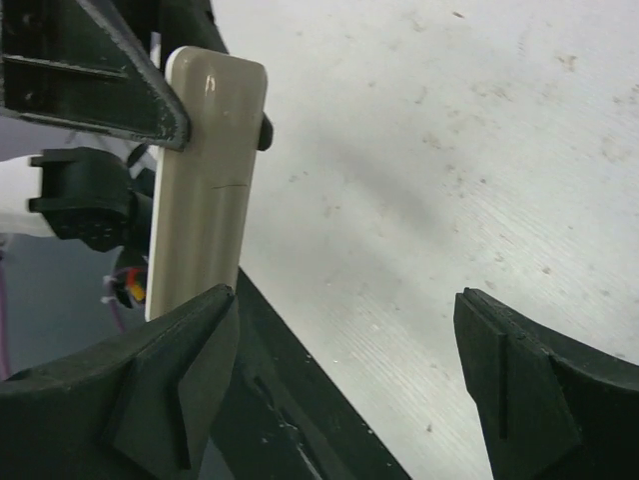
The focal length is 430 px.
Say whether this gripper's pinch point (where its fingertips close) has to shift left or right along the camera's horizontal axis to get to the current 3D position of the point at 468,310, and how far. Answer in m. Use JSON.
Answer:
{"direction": "right", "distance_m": 0.037}

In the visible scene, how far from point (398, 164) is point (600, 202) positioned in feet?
0.581

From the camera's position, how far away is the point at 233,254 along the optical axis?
0.696 ft

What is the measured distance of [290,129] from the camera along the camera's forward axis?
496mm

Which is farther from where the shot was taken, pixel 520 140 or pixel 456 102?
pixel 456 102

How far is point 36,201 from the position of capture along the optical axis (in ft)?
1.340

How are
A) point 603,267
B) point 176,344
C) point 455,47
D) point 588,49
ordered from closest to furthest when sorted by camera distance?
point 176,344
point 603,267
point 588,49
point 455,47

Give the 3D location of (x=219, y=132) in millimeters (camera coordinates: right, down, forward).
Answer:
(-41, -44, 183)

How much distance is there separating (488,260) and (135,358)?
319 mm

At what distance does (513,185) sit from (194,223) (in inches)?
10.89

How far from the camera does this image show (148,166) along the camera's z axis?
0.574 metres

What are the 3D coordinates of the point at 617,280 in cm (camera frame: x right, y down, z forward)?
(22.0, 3.0, 30.2)

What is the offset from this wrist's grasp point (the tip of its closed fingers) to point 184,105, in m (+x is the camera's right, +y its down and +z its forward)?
(-0.063, -0.072, 0.029)

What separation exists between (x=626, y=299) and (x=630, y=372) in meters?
0.282

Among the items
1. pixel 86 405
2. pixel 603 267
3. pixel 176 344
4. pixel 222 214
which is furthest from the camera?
pixel 603 267

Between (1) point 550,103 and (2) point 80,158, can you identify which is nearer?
(1) point 550,103

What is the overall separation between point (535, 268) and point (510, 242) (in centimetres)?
2.9

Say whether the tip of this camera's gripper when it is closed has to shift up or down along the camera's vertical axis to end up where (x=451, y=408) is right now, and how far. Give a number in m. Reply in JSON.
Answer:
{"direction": "down", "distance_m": 0.116}

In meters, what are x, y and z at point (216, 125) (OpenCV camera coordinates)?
(-0.042, -0.047, 0.181)

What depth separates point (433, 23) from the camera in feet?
1.443

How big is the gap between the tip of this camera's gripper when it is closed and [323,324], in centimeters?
26.9

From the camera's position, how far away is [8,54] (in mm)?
178

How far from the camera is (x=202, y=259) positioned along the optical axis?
0.202 meters

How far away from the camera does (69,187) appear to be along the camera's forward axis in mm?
417

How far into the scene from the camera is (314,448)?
1.255 ft

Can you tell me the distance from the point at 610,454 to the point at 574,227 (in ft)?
1.025

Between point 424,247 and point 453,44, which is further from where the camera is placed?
point 453,44
